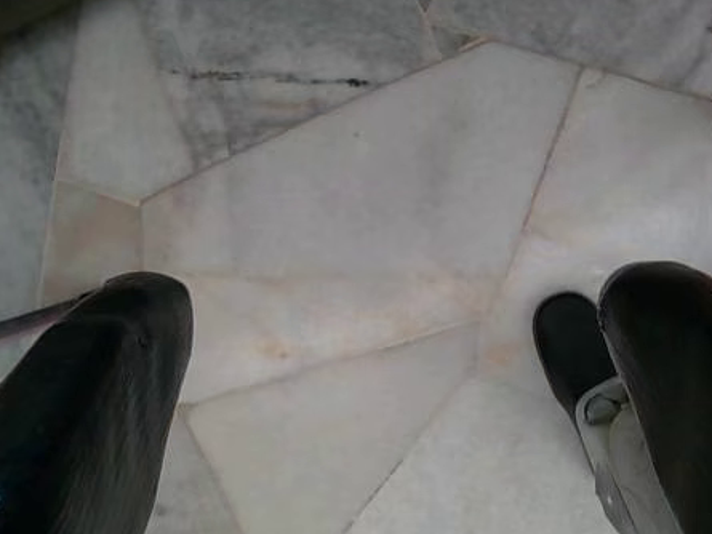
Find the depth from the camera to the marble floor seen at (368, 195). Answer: Around 66.4 centimeters.
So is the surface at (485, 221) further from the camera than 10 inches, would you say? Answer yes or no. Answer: yes
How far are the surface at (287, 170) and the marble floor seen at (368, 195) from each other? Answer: Straight line: 9.2 centimeters.
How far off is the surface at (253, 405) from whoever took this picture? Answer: It's roughly 70.2 centimeters from the lens.
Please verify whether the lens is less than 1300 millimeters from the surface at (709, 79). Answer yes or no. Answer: yes
